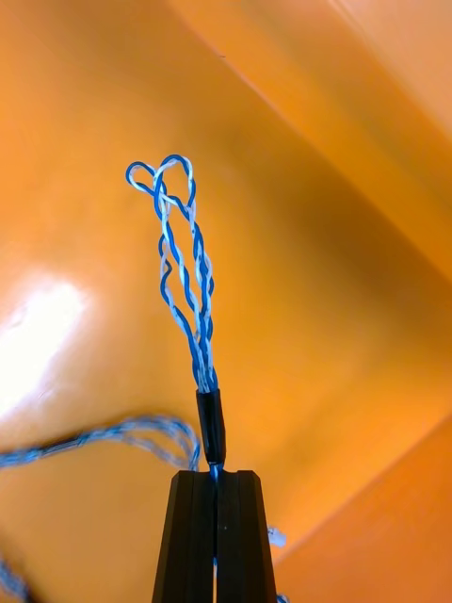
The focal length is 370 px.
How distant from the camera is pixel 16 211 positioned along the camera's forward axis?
14.2 cm

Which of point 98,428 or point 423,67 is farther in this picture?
point 98,428

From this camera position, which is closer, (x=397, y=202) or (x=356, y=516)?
(x=397, y=202)

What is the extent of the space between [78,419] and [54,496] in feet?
0.160

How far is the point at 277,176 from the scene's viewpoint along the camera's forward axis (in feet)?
0.460

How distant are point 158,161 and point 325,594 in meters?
0.199

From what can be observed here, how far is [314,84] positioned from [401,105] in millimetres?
33

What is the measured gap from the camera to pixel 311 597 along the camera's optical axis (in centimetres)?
17.0

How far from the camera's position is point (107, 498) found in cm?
18.5

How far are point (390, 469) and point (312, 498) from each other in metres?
0.041

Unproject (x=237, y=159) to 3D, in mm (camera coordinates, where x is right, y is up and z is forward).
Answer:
(7, 53, 138)

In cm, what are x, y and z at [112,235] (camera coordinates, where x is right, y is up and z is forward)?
(-4.1, 2.6, 14.5)

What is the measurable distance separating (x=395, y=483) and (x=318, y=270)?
0.358 feet

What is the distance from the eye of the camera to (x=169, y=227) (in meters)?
0.145

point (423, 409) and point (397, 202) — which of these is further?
point (423, 409)

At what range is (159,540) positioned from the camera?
193 millimetres

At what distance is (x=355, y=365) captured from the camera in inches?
6.45

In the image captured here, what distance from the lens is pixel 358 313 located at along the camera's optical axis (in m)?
0.157

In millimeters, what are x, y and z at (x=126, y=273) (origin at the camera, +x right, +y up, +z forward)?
(-37, 11, 150)

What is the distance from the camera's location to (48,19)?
124mm

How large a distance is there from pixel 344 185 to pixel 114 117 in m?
0.089
